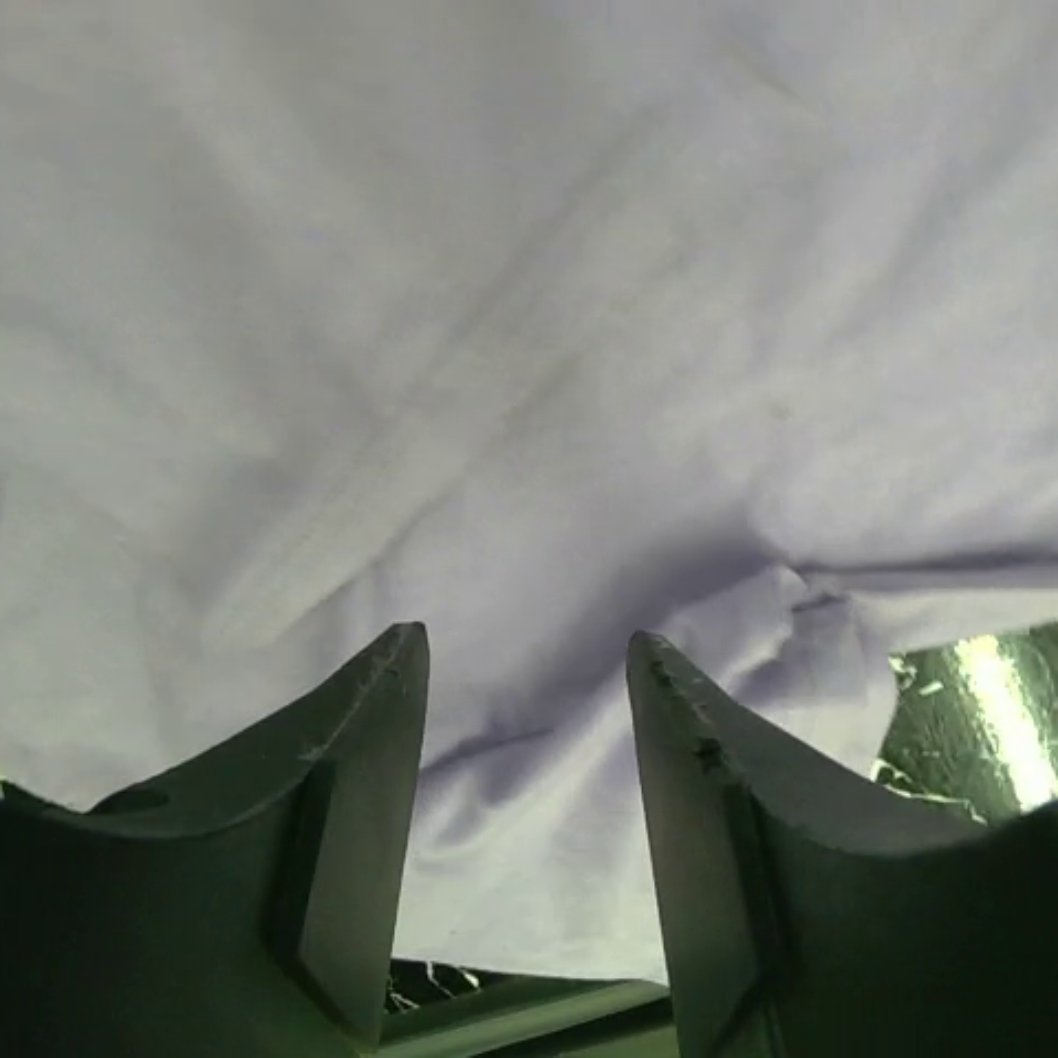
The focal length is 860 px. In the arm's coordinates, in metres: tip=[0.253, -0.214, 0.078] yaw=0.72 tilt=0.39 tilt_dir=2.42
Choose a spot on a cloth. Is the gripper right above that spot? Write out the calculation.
Cloth: pixel (787, 336)
Spot straight below the gripper: (546, 488)
Offset right in the picture ≈ 0.052 m
Offset up in the picture ≈ 0.040 m
Picture right, in the arm's axes = (cos(yaw), sin(yaw)) = (cos(0.72), sin(0.72)) = (0.752, 0.659)
Picture up, in the arm's axes = (-sin(yaw), cos(yaw)) = (-0.659, 0.752)
Move = offset right × picture right + offset up × picture up = 0.052 × (0.752, 0.659) + 0.040 × (-0.659, 0.752) = (0.013, 0.064) m
Target = tip + move = (0.253, -0.214) + (0.013, 0.064) = (0.266, -0.150) m
Distance to move = √(0.013² + 0.064²) = 0.065 m
Lined up (within 0.02 m)? 0.065 ≥ 0.02, so no
